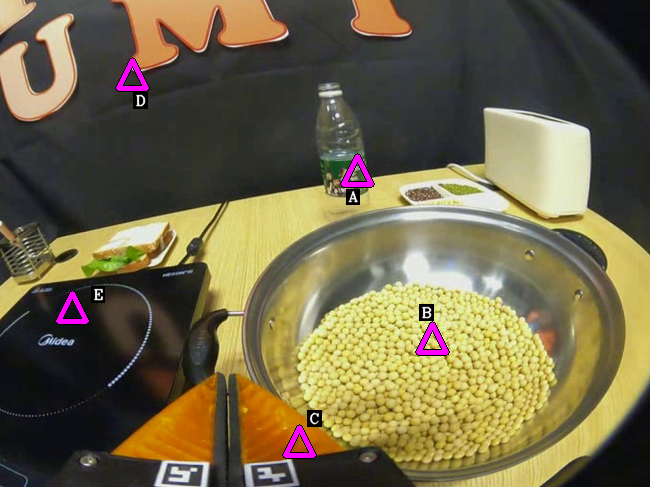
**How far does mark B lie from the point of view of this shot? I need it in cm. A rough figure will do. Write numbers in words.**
Twenty-three centimetres

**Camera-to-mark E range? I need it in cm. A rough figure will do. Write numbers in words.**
Twenty-two centimetres

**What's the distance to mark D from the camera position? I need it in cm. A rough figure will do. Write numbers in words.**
Forty-five centimetres

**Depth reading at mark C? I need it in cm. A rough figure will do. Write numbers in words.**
Nine centimetres

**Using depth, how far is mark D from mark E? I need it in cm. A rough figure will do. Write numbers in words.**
Fifty-five centimetres

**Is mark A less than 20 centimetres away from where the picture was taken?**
No

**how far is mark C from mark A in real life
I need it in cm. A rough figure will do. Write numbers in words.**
Thirty-five centimetres

